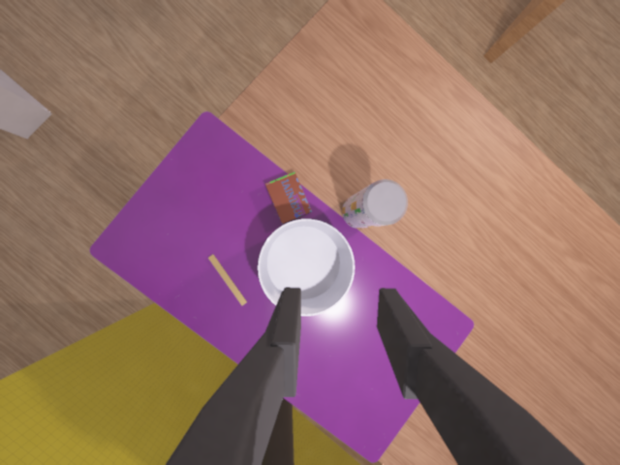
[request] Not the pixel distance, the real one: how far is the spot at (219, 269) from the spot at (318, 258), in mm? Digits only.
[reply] 152
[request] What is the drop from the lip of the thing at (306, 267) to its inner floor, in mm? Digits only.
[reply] 70
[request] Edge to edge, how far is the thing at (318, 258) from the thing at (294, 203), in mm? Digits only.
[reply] 8
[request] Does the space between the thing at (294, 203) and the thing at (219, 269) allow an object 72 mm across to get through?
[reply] yep
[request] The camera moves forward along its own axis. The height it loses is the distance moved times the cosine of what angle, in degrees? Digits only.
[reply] 5
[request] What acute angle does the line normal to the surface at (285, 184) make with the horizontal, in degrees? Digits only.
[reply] 90
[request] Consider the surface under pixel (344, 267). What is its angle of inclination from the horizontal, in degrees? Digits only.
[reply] 84
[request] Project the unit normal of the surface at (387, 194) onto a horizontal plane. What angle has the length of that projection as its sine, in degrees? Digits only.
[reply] 0
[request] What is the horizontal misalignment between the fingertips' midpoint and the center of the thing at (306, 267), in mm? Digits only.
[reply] 15
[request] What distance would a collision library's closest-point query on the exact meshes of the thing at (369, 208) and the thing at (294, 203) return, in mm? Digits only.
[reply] 48
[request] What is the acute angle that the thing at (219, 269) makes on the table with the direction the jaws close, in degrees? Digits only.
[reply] 55
